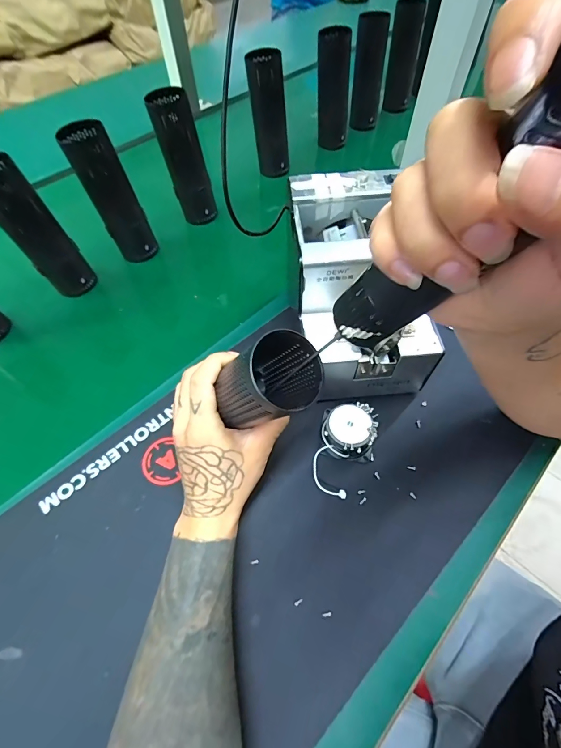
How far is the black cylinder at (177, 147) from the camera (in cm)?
51.1
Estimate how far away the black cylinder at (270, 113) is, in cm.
57.1
